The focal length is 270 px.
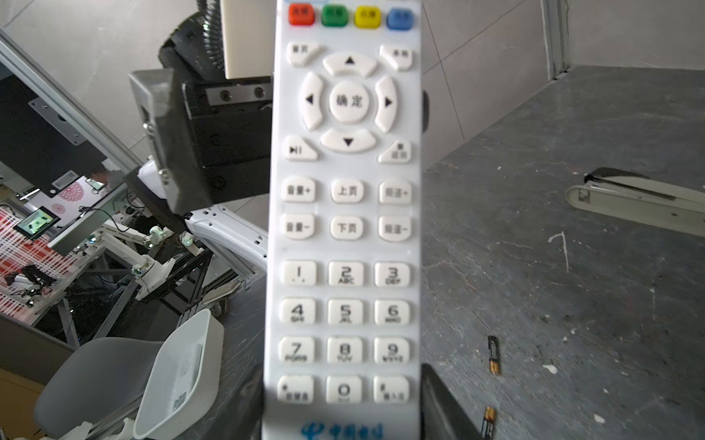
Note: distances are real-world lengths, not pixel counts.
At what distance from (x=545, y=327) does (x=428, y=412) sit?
0.36 metres

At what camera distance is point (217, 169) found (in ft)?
0.53

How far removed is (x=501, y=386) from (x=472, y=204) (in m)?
0.32

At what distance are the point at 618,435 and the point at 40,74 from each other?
3.333 feet

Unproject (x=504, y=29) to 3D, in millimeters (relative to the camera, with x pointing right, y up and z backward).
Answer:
(378, 445, -691)

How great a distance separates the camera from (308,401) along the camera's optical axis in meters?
0.07

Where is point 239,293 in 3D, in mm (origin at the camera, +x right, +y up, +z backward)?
(-333, -201, -786)

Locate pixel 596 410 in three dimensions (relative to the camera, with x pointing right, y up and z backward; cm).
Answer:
(24.4, -17.8, -27.8)

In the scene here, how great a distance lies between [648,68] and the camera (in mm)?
563

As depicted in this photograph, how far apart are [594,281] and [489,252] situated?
0.14 m

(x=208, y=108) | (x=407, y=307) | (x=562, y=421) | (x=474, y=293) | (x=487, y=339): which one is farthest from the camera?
(x=474, y=293)

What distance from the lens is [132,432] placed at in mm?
590

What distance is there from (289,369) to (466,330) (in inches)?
15.12

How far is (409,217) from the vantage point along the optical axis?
7.8cm

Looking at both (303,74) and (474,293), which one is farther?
(474,293)

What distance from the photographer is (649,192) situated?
36.9cm

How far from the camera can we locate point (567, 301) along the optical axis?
0.35 m

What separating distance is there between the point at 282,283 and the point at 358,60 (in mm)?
62

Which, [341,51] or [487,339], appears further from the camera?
[487,339]

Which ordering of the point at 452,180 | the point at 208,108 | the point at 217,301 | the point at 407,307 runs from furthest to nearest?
the point at 217,301, the point at 452,180, the point at 208,108, the point at 407,307

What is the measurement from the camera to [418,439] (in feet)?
0.25

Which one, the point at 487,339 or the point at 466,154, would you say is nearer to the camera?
the point at 487,339

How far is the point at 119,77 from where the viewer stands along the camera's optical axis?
0.56 meters
